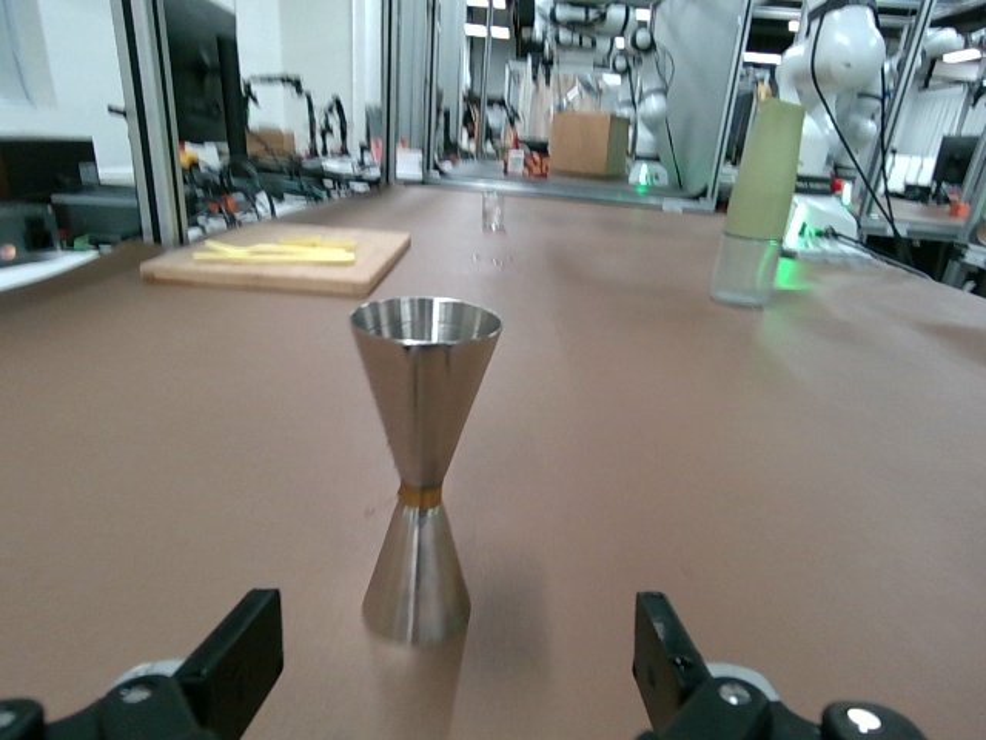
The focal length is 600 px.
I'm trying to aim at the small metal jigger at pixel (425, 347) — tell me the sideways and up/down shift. 0.011 m to the left, 0.069 m up
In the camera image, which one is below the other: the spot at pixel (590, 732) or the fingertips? the spot at pixel (590, 732)
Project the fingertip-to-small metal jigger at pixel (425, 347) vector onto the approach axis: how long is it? around 0.019 m
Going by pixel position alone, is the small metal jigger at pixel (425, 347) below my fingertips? no
